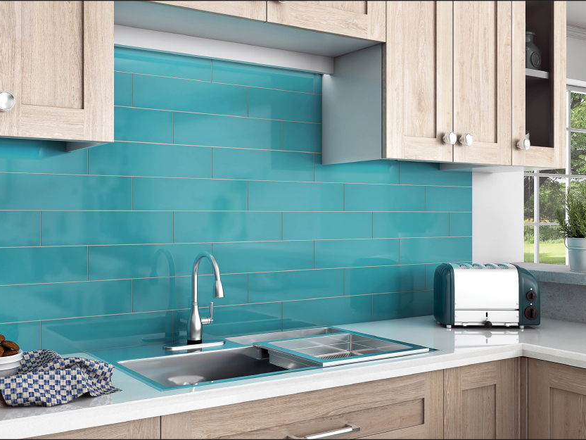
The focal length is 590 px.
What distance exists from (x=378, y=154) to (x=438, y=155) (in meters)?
0.25

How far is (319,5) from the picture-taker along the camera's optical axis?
1.85m

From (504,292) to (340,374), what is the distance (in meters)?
0.96

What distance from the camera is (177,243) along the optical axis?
2019 millimetres

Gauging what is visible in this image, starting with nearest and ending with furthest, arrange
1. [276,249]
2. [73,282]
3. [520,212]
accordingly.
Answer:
[73,282], [276,249], [520,212]

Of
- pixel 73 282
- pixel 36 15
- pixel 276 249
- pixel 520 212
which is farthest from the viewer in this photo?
pixel 520 212

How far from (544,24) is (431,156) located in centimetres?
86

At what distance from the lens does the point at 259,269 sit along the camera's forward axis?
2.19m

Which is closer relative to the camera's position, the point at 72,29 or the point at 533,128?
the point at 72,29

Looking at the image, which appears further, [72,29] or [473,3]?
[473,3]

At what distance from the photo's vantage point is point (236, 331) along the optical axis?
2.15 metres

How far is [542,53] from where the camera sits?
2.48 metres

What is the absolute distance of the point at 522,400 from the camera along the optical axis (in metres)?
2.04

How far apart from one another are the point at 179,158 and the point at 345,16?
72cm

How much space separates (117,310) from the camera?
6.26ft

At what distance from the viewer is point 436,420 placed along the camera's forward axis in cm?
185

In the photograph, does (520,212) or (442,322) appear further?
(520,212)

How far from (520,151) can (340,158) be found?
0.74 metres

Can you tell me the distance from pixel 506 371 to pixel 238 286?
959mm

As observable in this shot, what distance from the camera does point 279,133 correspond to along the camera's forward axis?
2.22 m

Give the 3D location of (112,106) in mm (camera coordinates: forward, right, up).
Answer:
(1526, -473, 297)

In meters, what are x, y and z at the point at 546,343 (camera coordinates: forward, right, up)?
(2.04, 0.86, -0.42)

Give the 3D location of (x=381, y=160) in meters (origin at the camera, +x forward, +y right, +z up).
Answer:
(2.50, 0.37, 0.25)
